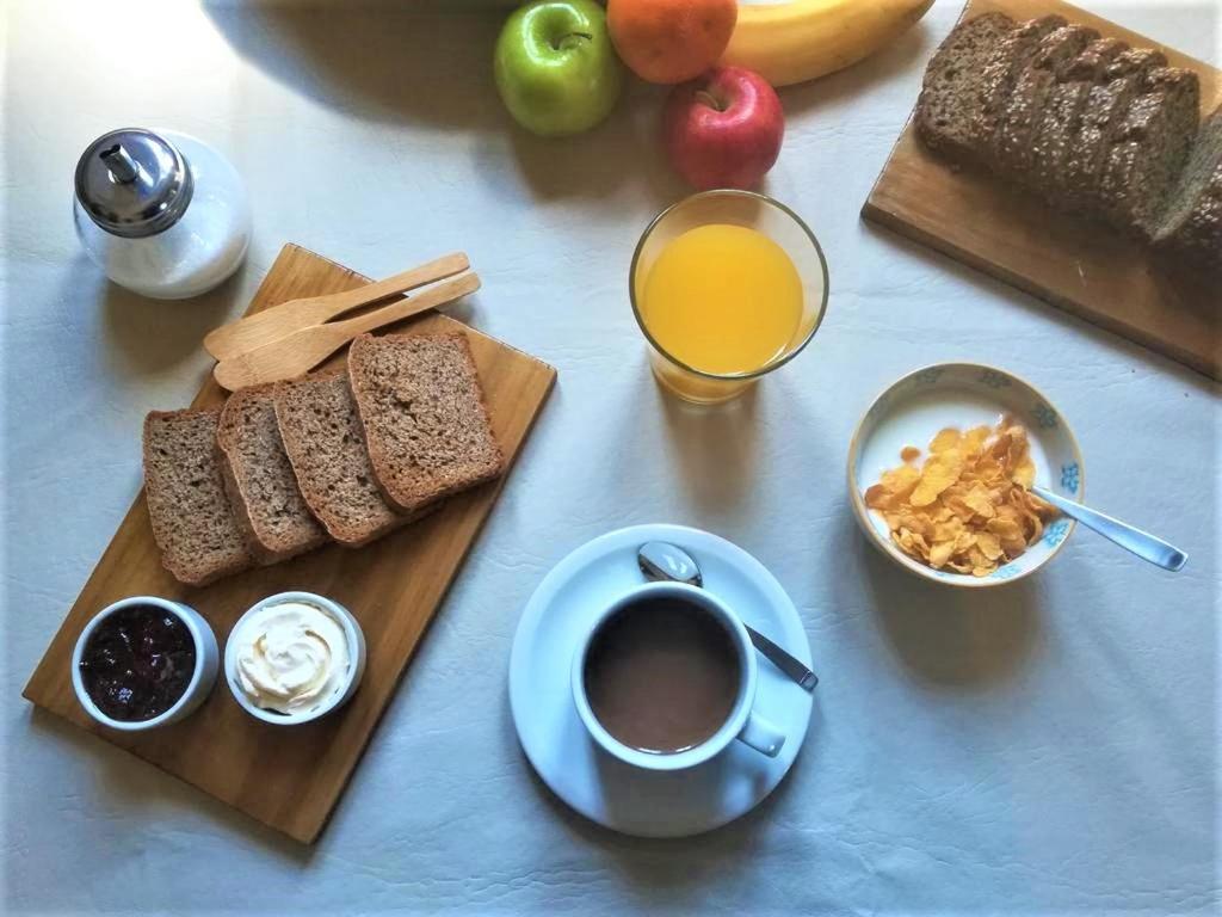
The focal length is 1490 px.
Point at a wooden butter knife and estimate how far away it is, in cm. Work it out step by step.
Location: (321, 308)
Edge pixels: (204, 348), (466, 259)
Size in the image = √((466 - 204)² + (348 - 259)²) = 277 px
Actual size ≈ 14.2 cm
Depth = focal length × actual size / size in the image = 1490 × 14.2 / 277 = 76.4 cm
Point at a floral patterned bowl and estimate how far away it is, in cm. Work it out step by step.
Location: (963, 412)
Edge pixels: (861, 422), (1082, 486)
Size in the image = √((1082 - 861)² + (486 - 422)²) = 230 px
Actual size ≈ 11.6 cm
Depth = focal length × actual size / size in the image = 1490 × 11.6 / 230 = 75.1 cm
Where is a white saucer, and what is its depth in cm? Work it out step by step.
Location: (571, 737)
Edge pixels: (603, 537), (693, 832)
Size in the image = √((693 - 603)² + (832 - 537)²) = 308 px
Actual size ≈ 15.1 cm
Depth = focal length × actual size / size in the image = 1490 × 15.1 / 308 = 73.0 cm
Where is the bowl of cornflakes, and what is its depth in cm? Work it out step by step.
Location: (963, 475)
Edge pixels: (858, 426), (1073, 524)
Size in the image = √((1073 - 858)² + (524 - 426)²) = 236 px
Actual size ≈ 11.7 cm
Depth = focal length × actual size / size in the image = 1490 × 11.7 / 236 = 73.9 cm
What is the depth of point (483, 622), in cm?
75.6
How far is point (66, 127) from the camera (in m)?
0.808
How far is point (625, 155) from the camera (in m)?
0.798
